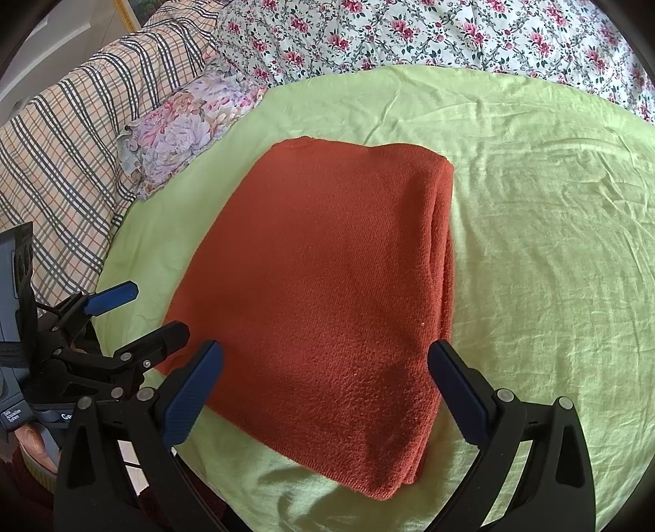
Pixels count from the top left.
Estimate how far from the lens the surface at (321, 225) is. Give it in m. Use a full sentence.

Seen from the camera, the surface at (321, 225) lies at a depth of 0.197 metres.

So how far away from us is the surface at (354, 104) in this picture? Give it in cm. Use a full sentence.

Along the camera's viewing axis, the surface at (354, 104) is 38.0 centimetres out.

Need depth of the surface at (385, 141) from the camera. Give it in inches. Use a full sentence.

From the lens, the surface at (385, 141) is about 12.0 inches away.

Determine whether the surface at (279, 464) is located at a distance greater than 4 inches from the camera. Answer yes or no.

Yes.

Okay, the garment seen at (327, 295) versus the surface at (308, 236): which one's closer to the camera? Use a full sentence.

Depth-wise, of the garment seen at (327, 295) and the surface at (308, 236), the nearer is the garment seen at (327, 295).

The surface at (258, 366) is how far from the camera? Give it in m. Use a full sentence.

Looking through the camera, the surface at (258, 366) is about 0.153 metres away.

